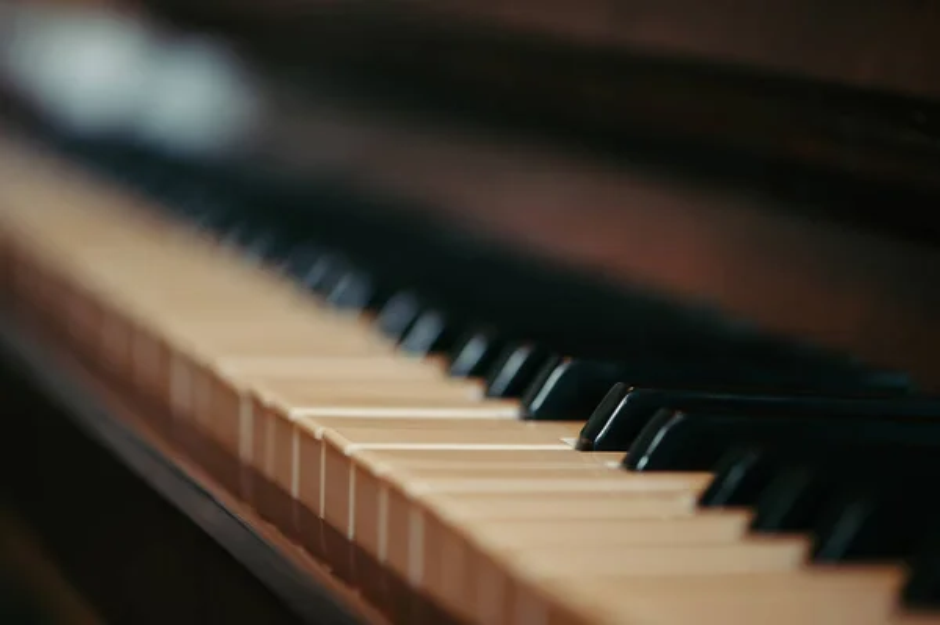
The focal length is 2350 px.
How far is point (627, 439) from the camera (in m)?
0.494
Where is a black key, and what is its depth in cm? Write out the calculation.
Pixel: (677, 373)
Endpoints: (527, 392), (878, 379)
Span in pixels = sqrt((878 - 527)**2 + (392 - 379)**2) = 351 px
Real span ~ 8.0 cm
Depth = focal length * real span / span in pixels = 2350 * 8.0 / 351 = 53.6 cm
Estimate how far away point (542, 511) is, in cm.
44.2
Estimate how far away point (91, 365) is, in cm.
69.4
